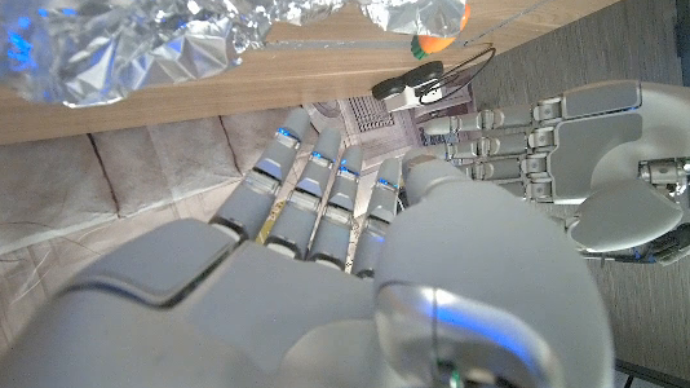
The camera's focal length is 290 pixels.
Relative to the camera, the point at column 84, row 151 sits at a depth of 0.412 metres.
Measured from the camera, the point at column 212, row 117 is 0.503 metres away.
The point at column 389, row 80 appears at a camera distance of 0.584 metres.
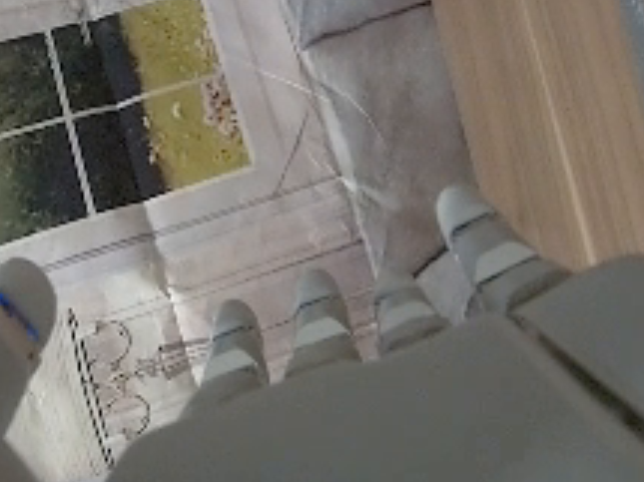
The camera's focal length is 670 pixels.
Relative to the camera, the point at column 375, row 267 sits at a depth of 0.512 metres.
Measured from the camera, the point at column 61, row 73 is 0.486 metres away.
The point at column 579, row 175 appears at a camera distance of 0.358 metres.
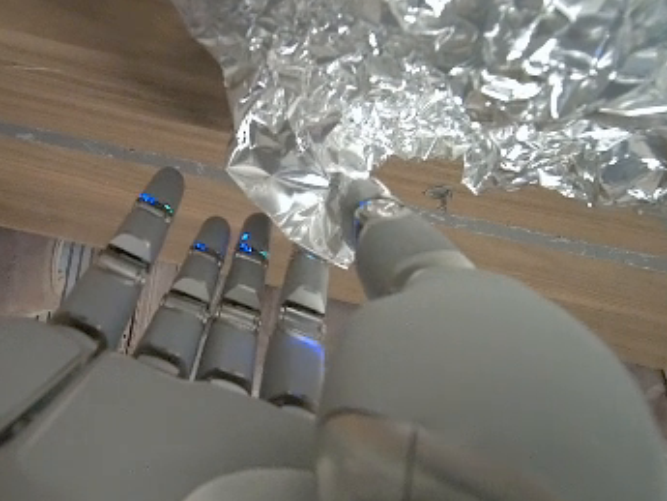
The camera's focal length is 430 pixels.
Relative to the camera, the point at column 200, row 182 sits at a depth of 0.278 metres.
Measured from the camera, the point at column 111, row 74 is 0.188 metres away.
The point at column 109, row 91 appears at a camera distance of 0.198 metres.
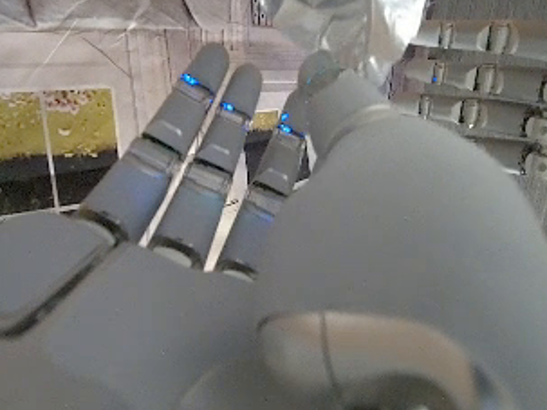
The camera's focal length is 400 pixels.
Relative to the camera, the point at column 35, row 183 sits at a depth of 0.440 metres.
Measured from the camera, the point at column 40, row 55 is 0.419 metres away.
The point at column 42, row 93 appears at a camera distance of 0.428 metres.
